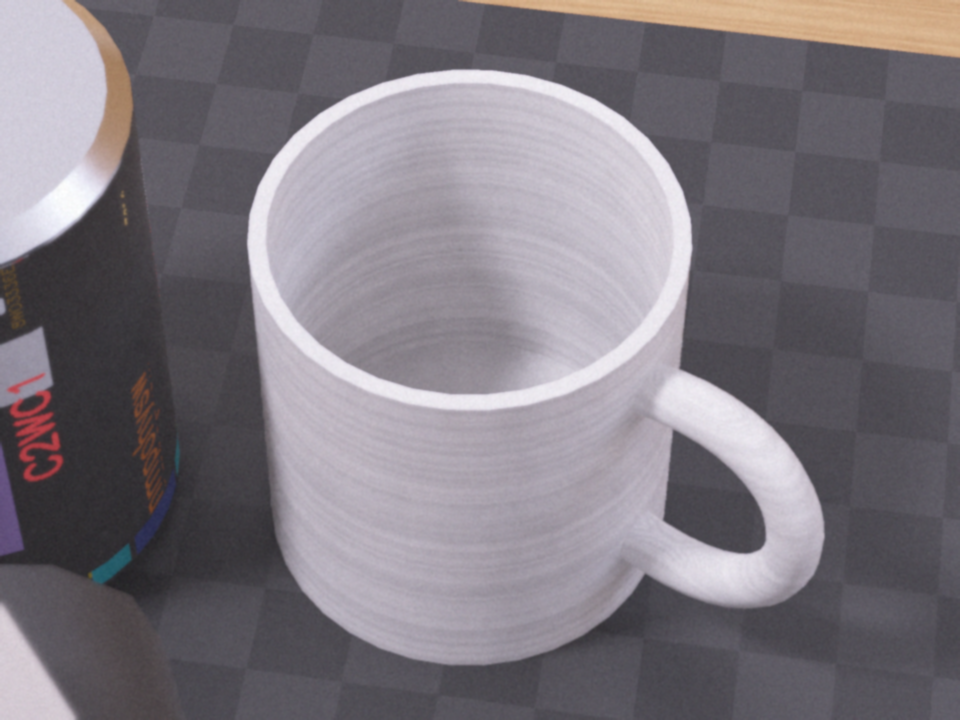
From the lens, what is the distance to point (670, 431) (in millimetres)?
520

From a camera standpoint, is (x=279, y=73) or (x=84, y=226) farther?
(x=279, y=73)

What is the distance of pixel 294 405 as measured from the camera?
49.0 cm

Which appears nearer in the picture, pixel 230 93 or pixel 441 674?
pixel 441 674

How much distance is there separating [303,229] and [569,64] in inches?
5.02

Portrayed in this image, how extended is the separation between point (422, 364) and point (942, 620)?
11.6 cm

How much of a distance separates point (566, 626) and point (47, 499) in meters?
0.100

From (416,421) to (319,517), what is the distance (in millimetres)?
48

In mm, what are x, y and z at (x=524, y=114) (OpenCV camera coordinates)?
(8, -45, 516)

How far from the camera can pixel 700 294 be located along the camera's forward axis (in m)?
0.585

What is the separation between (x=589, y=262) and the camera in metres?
0.538

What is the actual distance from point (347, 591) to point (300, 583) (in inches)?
0.75

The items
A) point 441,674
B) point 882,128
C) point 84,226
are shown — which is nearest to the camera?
point 84,226

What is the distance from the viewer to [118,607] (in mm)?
305

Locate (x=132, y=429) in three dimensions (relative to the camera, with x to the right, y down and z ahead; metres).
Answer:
(-0.063, 0.013, 0.512)

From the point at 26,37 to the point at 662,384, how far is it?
0.124 metres

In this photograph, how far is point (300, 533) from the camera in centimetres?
52.3

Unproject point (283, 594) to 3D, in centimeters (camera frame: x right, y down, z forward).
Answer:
(-3.8, 4.5, 53.9)

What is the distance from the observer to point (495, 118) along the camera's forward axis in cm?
51.8

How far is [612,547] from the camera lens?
0.517 m

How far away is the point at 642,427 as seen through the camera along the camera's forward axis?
0.495 m

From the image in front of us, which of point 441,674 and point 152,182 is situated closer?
point 441,674

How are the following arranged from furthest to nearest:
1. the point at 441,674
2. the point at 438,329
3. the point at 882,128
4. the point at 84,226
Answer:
the point at 882,128 > the point at 438,329 > the point at 441,674 > the point at 84,226
